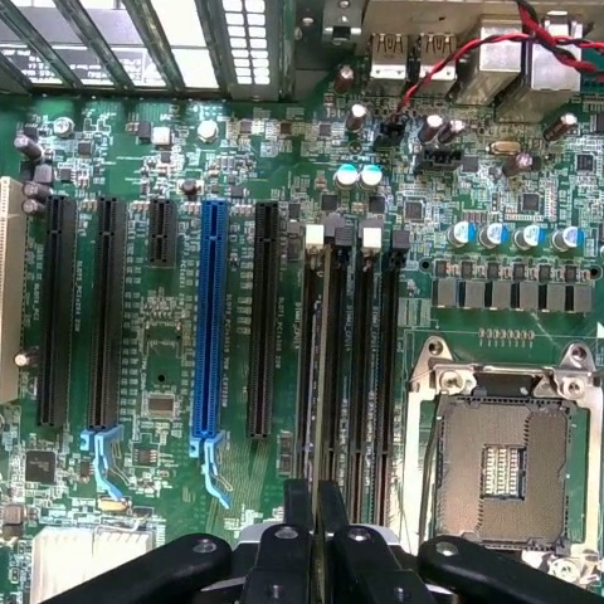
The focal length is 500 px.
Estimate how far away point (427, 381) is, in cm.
19.5
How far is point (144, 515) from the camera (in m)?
0.197
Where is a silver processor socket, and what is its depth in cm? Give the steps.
Pixel: (506, 453)
Endpoints: (406, 456), (603, 465)
Size in the image = √((603 − 406)² + (465 − 456)²) = 197 px
Actual size ≈ 7.8 cm
Depth = focal length × actual size ÷ size in the image = 500 × 7.8 ÷ 197 = 19.8 cm
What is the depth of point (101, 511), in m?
0.198
